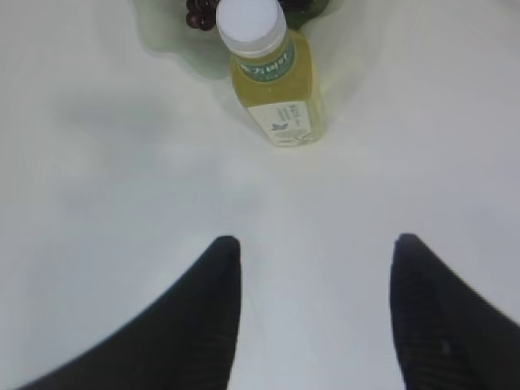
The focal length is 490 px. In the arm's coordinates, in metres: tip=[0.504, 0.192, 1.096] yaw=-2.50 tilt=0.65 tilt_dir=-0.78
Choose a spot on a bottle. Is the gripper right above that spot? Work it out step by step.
Bottle: pixel (275, 84)
Going straight down, the gripper lands at: (349, 274)
Error right in the picture ≈ -0.046 m
Error up in the picture ≈ 0.127 m
Picture right, in the arm's axes = (cos(yaw), sin(yaw)) = (cos(-2.50), sin(-2.50)) = (-0.801, -0.598)
Picture up, in the arm's axes = (-sin(yaw), cos(yaw)) = (0.598, -0.801)
Move = error right · picture right + error up · picture up = -0.046 · (-0.801, -0.598) + 0.127 · (0.598, -0.801) = (0.113, -0.074) m
Goal = tip + move = (0.504, 0.192) + (0.113, -0.074) = (0.617, 0.118) m
Length of the move = √(0.113² + (-0.074)²) = 0.135 m
Lined up (within 0.02 m)? 0.135 ≥ 0.02, so no
